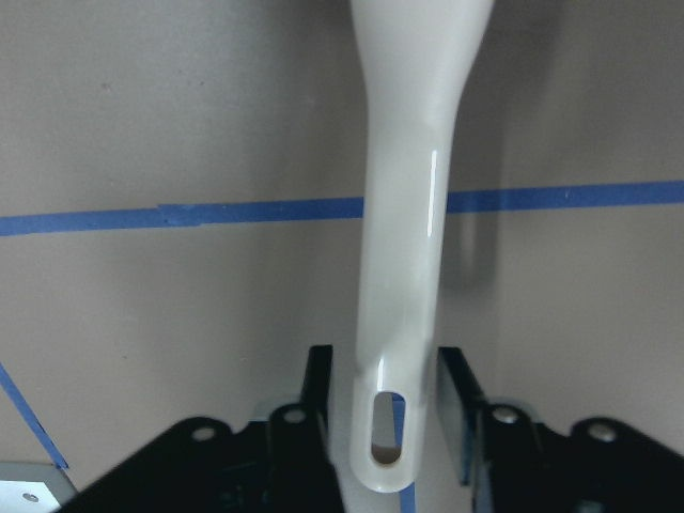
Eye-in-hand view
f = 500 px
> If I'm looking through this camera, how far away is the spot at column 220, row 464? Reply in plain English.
The depth of the spot at column 220, row 464 is 0.101 m.
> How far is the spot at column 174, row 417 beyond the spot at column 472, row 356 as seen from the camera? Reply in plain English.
The front-to-back separation from the spot at column 472, row 356 back to the spot at column 174, row 417 is 0.052 m.
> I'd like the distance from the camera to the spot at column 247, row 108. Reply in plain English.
The spot at column 247, row 108 lies at roughly 0.196 m from the camera.
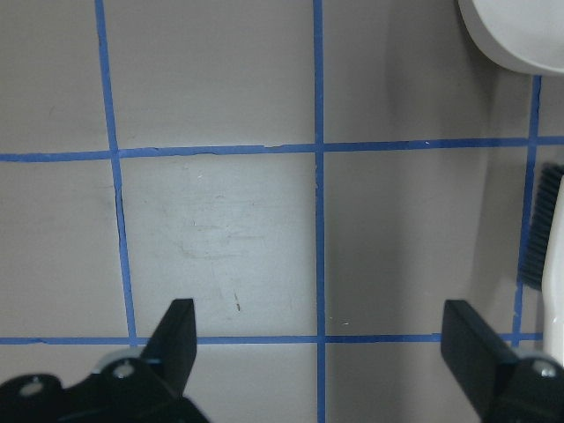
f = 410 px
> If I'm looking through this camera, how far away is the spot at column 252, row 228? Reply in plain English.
The depth of the spot at column 252, row 228 is 0.495 m.
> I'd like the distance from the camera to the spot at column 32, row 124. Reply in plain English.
The spot at column 32, row 124 lies at roughly 0.480 m from the camera.
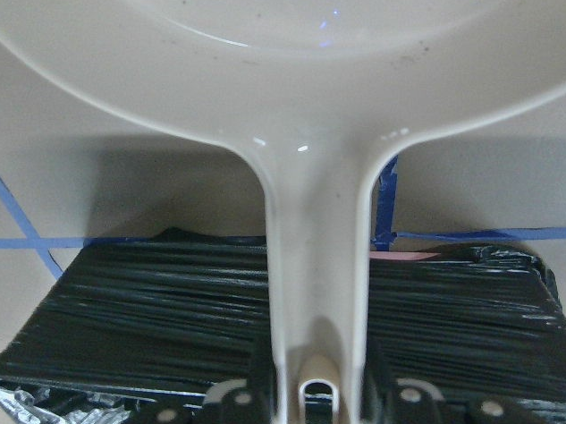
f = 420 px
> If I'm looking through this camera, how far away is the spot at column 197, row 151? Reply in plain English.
The depth of the spot at column 197, row 151 is 0.232 m.
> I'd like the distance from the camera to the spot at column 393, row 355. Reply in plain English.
The spot at column 393, row 355 lies at roughly 0.206 m from the camera.
